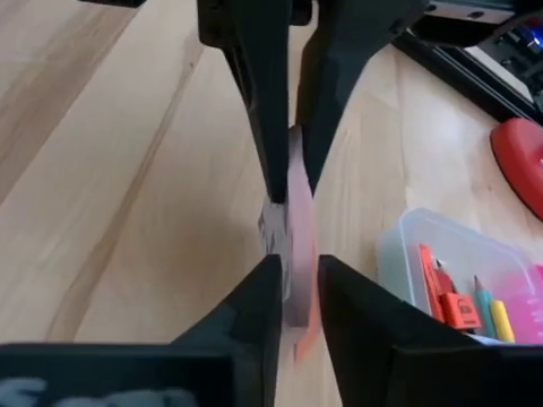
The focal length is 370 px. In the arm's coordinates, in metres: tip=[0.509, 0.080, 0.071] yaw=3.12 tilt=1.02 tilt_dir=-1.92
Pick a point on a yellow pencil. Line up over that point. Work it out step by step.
Yellow pencil: at (503, 329)
Where the gripper would land: (208, 327)
Gap right in the picture ≈ 0.208 m
Gap up in the picture ≈ 0.020 m
Picture right, in the arm's axes = (cos(yaw), sin(yaw)) = (cos(3.12), sin(3.12)) = (-1.000, 0.022)
Picture up, in the arm's axes = (-sin(yaw), cos(yaw)) = (-0.022, -1.000)
Move = gap right × picture right + gap up × picture up = 0.208 × (-1.000, 0.022) + 0.020 × (-0.022, -1.000) = (-0.208, -0.015) m
New position = tip + move = (0.509, 0.080) + (-0.208, -0.015) = (0.301, 0.065) m
Length of the move = √((-0.208)² + (-0.015)²) = 0.209 m
Already lined up (within 0.02 m)? 0.209 ≥ 0.02, so no
